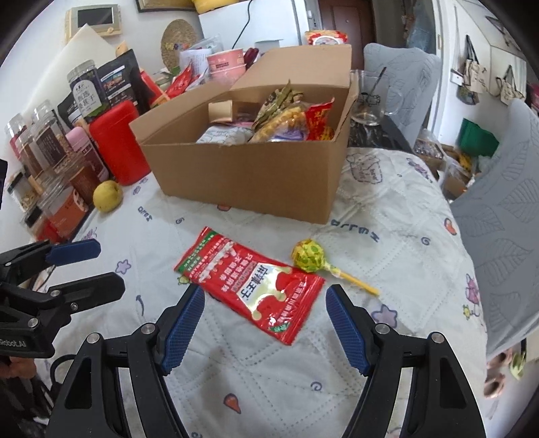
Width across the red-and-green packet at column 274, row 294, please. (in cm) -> 5 cm.
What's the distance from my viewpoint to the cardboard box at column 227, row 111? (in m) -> 0.28 m.
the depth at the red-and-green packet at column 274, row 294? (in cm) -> 15 cm.
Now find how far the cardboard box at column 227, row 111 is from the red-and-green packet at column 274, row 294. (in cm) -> 27 cm.
